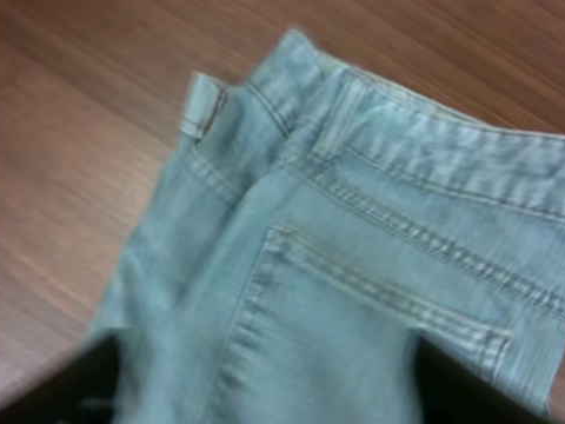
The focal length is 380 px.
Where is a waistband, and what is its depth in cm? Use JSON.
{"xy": [540, 174], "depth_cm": 24.8}
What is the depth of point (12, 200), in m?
0.221
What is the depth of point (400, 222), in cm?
22.8
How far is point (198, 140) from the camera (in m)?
0.233
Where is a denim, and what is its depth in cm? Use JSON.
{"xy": [365, 219], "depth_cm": 22.7}
